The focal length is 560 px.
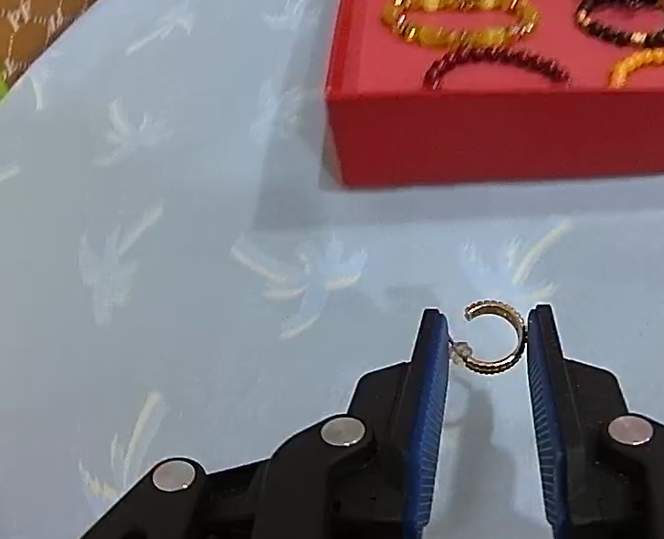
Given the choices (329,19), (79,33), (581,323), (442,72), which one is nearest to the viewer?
(581,323)

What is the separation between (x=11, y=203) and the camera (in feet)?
0.807

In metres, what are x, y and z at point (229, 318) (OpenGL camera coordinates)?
(-0.037, -0.018, -0.202)

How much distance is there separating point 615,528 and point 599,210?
0.163 meters

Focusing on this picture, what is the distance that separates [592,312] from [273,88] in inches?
7.09

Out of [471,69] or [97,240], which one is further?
[471,69]

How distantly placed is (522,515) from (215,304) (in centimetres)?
12.6

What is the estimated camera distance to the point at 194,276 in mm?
213

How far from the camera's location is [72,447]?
0.182 meters

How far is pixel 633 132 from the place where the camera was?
180mm

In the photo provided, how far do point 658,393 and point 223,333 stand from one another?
0.149 m

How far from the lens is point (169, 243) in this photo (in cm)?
22.4

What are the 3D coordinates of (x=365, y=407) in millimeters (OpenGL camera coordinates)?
(5, -23, -91)

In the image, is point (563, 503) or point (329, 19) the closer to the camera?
point (563, 503)

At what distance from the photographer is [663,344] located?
16.6cm

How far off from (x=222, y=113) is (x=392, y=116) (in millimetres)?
109

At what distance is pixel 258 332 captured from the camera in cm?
19.7

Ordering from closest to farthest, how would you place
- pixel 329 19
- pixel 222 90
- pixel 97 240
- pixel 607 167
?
pixel 607 167 < pixel 97 240 < pixel 222 90 < pixel 329 19

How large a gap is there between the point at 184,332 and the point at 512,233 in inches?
4.99

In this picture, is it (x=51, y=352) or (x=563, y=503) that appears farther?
(x=51, y=352)

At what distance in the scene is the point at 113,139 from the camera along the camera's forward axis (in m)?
0.262

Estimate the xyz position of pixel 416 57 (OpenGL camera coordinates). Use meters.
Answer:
(0.040, 0.105, -0.261)

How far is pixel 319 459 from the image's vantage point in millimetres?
76
